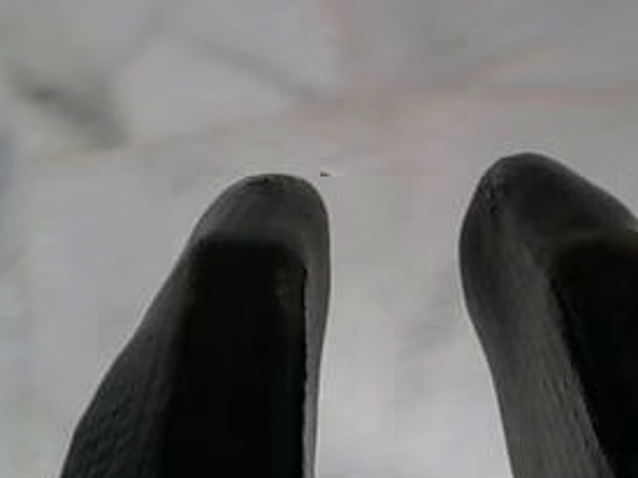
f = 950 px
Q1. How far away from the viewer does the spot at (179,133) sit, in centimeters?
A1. 78.0 centimeters.

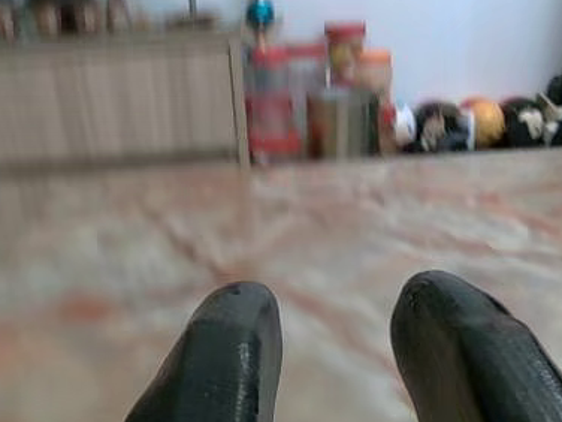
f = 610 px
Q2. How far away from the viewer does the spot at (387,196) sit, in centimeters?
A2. 69.8 centimeters.

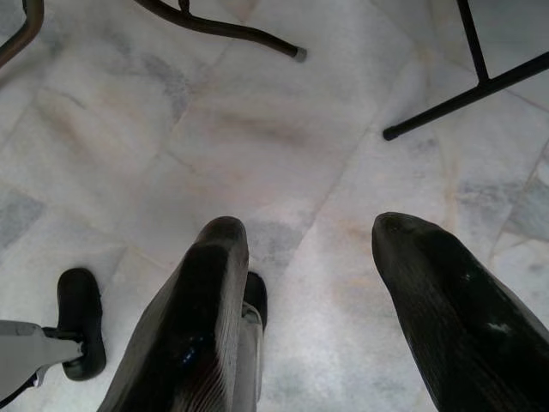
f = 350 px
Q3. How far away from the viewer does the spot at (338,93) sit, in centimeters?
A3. 69.0 centimeters.

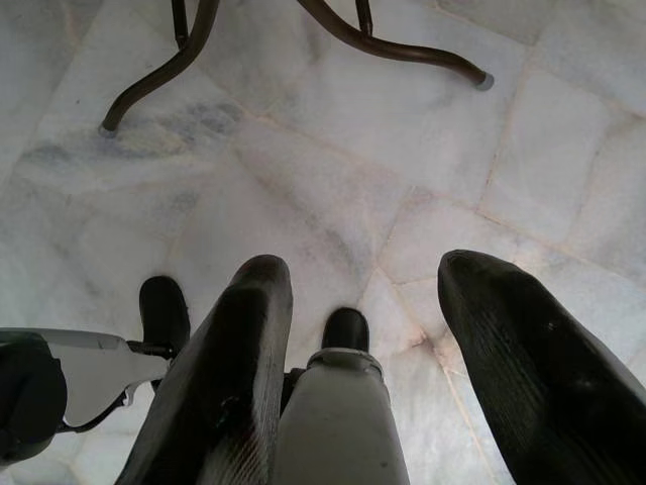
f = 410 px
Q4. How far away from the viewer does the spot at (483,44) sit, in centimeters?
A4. 68.2 centimeters.

